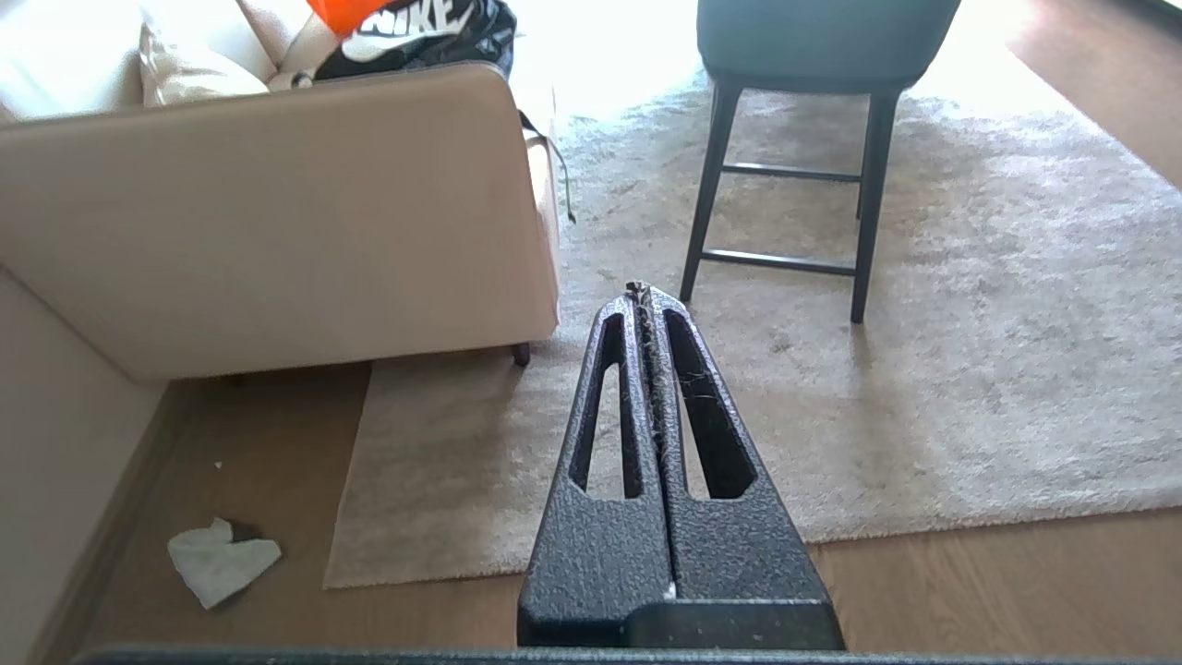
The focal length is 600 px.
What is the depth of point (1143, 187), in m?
1.461
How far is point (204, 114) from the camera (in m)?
0.765
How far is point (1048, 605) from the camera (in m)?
0.893
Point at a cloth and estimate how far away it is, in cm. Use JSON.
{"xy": [223, 561], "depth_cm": 102.0}
